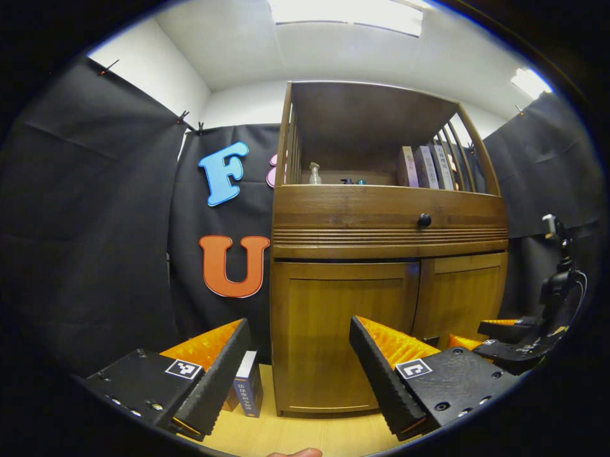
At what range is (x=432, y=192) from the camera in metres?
0.332

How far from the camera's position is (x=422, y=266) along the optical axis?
1.028 feet

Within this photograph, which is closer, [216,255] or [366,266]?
[366,266]

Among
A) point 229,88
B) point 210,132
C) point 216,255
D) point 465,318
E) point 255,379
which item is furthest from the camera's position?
point 229,88

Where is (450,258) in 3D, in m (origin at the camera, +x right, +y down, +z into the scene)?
(0.274, 0.064, 0.310)

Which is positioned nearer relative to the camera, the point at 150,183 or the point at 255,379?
the point at 255,379

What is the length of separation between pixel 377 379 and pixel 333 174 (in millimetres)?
786

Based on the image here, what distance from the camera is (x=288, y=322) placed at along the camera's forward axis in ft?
1.030

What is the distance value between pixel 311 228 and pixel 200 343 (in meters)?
0.263

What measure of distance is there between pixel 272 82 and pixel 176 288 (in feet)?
6.279

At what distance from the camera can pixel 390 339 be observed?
0.326 ft

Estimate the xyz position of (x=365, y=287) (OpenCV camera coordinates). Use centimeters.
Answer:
(10.1, 11.2, 31.5)

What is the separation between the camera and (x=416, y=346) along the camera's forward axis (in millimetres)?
85

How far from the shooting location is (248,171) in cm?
81.9

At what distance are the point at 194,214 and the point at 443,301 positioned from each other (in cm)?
89.7

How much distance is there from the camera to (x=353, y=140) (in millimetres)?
707

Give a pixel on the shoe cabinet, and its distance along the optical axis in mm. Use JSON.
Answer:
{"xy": [387, 254], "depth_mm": 318}

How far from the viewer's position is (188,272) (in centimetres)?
71.7
